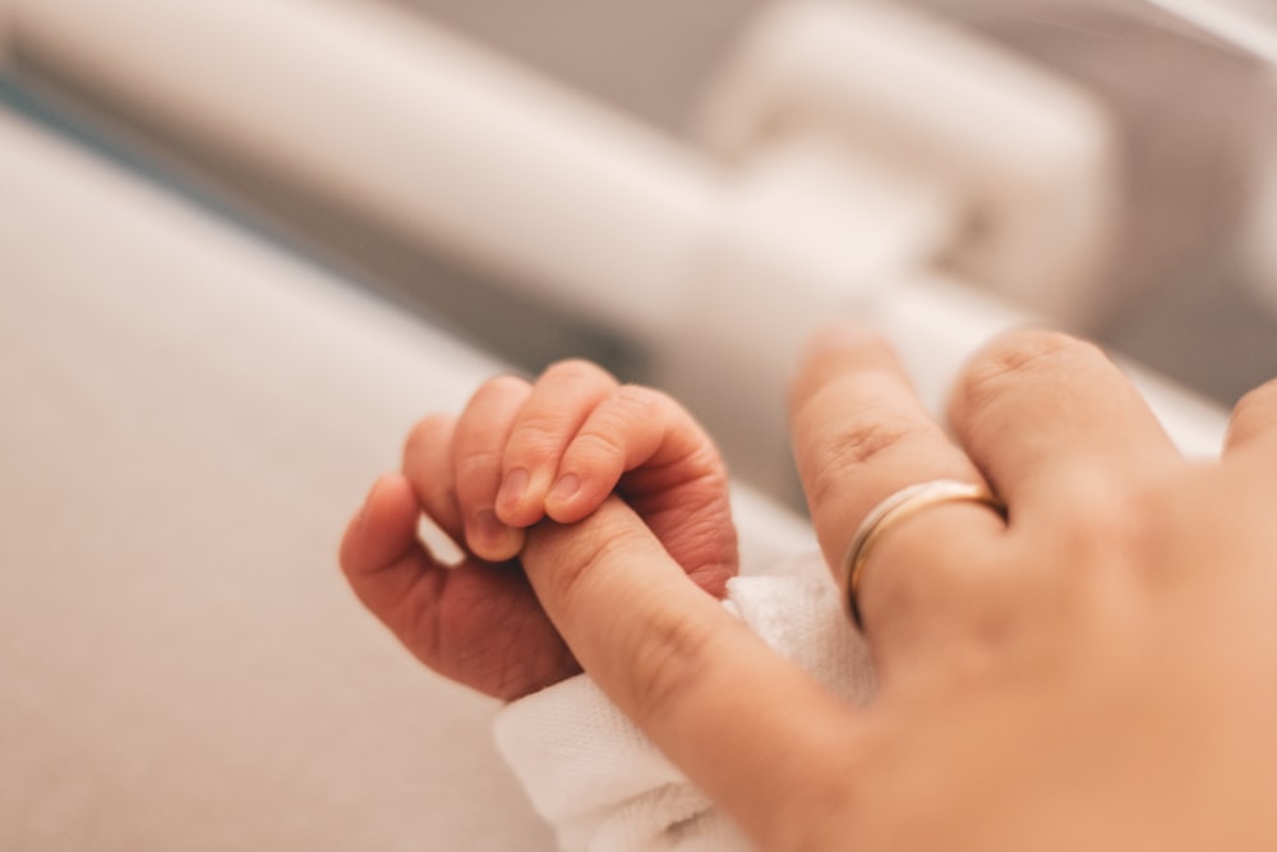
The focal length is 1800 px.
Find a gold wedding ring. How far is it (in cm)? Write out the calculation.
Location: (897, 515)
Edges: (838, 578), (963, 482)
Size in the image = √((963 - 838)² + (578 - 482)²) = 158 px
Actual size ≈ 1.7 cm
Distance from the camera = focal length · actual size / size in the image = 1800 · 1.7 / 158 = 19.4 cm
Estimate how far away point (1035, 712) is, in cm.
17.1
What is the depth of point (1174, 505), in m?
0.182
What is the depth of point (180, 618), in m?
0.255
